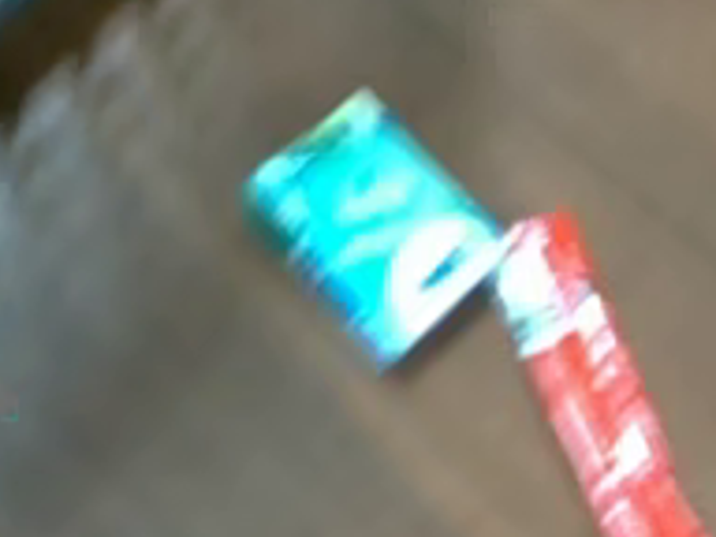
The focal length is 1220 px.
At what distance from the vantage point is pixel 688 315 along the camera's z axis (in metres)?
0.436

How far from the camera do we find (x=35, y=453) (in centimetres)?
35.9

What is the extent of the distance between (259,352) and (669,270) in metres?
0.153

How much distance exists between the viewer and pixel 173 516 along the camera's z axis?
0.364m

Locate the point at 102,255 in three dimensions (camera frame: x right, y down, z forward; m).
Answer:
(-0.083, -0.005, 0.387)

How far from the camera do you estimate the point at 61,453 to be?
1.184 ft

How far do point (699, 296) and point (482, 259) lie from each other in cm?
9.5

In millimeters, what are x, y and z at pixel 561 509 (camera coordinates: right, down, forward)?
(63, 74, 397)

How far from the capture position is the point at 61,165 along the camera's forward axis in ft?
1.294

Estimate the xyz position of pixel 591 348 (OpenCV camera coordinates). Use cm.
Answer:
(7.5, 2.5, 41.0)

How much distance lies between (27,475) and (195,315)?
72mm

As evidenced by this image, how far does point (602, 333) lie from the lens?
0.414m

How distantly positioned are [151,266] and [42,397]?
0.055 meters

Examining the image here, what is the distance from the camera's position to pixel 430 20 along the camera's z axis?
45.5 cm

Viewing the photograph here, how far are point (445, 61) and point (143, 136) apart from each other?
0.118m

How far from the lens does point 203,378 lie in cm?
38.1

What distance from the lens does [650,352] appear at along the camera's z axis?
0.427 meters
